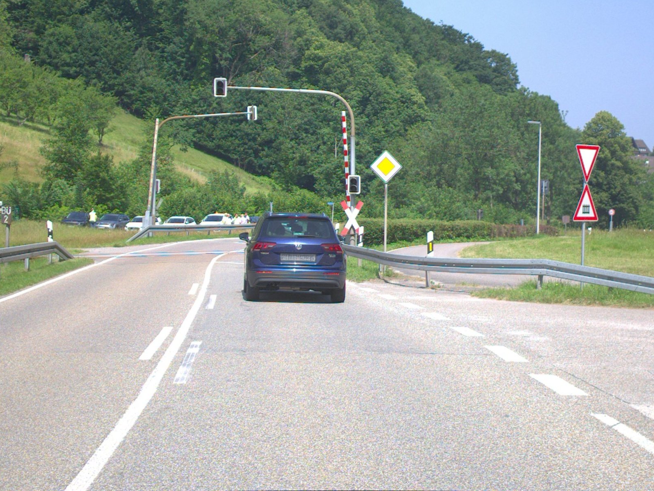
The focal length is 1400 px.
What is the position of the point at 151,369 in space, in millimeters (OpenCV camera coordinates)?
(-1784, 1244, 14213)

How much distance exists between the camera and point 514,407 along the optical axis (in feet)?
38.1

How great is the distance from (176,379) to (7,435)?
3565mm

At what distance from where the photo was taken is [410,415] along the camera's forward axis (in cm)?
1115

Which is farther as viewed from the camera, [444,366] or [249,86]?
[249,86]

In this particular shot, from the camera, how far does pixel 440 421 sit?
1084 centimetres

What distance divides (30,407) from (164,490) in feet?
12.2

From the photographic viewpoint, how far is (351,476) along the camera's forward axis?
847 centimetres

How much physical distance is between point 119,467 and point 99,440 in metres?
1.03

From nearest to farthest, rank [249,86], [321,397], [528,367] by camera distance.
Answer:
[321,397]
[528,367]
[249,86]

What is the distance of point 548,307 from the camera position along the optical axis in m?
25.1

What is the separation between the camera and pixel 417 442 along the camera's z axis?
9659 mm

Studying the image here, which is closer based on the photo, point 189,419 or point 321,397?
point 189,419

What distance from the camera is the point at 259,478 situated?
8.41 metres

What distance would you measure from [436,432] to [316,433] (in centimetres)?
89

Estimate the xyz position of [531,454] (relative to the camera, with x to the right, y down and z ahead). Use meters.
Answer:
(1.36, 1.37, 9.26)

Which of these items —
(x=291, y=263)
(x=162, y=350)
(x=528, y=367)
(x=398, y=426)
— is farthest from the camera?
(x=291, y=263)

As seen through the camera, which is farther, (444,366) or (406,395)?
(444,366)

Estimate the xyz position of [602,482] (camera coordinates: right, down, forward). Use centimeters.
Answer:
(163, 139, 826)

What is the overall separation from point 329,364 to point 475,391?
2569 millimetres

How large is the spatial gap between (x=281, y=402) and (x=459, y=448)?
8.58 ft

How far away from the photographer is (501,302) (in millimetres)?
26418

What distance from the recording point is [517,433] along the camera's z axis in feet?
33.6
